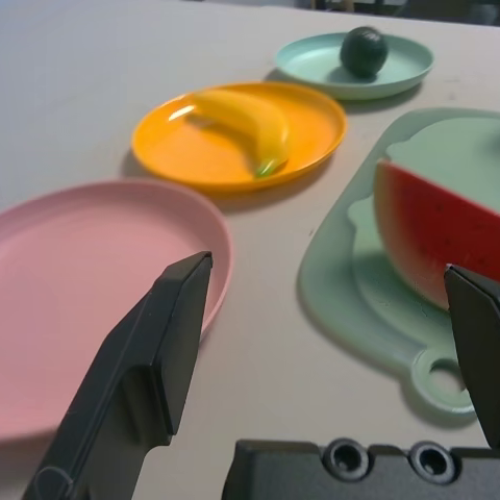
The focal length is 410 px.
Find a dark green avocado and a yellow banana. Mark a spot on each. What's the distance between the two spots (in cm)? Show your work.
Dark green avocado: pixel (364, 51), depth: about 46.9 cm
Yellow banana: pixel (250, 115), depth: about 37.9 cm
Offset across the image: about 15.9 cm
Depth offset = 46.9 - 37.9 = 9.0 cm
Total distance = sqrt(offset across the image^2 + depth offset^2) = sqrt(15.9^2 + 9.0^2) = 18.3 cm
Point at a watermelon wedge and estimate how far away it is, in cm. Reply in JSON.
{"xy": [431, 228], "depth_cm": 21.8}
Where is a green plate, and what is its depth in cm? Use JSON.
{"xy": [310, 59], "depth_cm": 53.7}
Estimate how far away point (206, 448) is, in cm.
19.2
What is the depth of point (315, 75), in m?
0.503
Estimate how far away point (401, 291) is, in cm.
24.6
